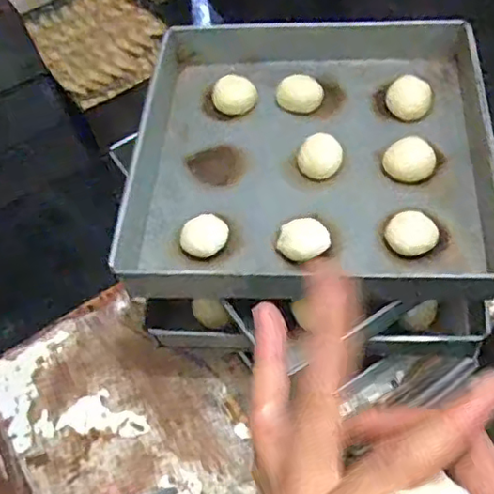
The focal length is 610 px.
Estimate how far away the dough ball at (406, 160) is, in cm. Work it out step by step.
Edge pixels: (381, 160), (437, 160)
Physical span ≈ 6.7 cm
Span in the image = 437 - 381 = 56 px
Depth = focal length × physical span / span in the image = 610 × 6.7 / 56 = 73.0 cm
